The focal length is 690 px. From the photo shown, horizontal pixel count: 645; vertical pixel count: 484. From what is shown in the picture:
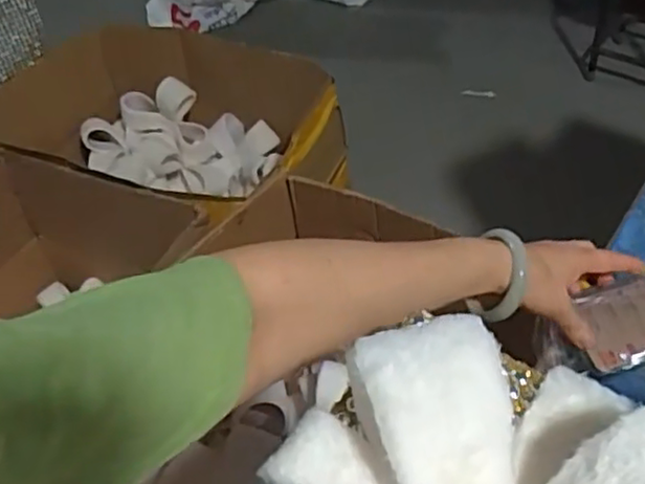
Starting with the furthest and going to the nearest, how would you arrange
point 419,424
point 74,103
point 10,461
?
point 74,103, point 419,424, point 10,461

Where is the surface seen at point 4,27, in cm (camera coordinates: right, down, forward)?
(-63.6, -43.8, 143.3)

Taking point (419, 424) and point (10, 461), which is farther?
point (419, 424)

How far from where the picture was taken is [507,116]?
6.950 feet

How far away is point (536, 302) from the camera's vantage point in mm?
540

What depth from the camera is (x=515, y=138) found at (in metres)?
2.104

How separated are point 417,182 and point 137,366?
197.3 centimetres

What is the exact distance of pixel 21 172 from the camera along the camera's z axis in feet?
4.099

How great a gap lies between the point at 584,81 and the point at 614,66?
4.51 inches

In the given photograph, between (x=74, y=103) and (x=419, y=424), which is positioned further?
(x=74, y=103)

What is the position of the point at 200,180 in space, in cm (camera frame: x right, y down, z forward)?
(-26.1, -13.9, 154.4)

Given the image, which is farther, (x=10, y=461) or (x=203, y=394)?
(x=203, y=394)

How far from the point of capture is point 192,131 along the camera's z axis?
1.583 meters

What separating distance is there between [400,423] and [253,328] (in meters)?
0.120

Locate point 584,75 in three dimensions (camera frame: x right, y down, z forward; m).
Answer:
(0.924, -0.584, 2.311)

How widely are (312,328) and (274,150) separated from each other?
1096 millimetres

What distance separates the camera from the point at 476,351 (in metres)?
0.309

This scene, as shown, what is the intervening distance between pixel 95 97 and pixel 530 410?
1674 millimetres

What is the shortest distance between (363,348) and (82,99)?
1674mm

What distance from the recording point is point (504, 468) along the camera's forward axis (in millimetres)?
300

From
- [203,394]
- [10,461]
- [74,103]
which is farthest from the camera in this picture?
[74,103]

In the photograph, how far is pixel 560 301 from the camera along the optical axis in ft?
1.799

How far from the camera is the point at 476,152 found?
7.155 ft
